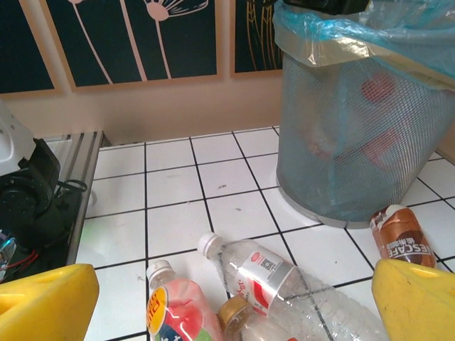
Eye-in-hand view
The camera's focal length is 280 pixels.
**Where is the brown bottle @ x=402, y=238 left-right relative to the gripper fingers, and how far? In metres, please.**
Right by 0.217 metres.

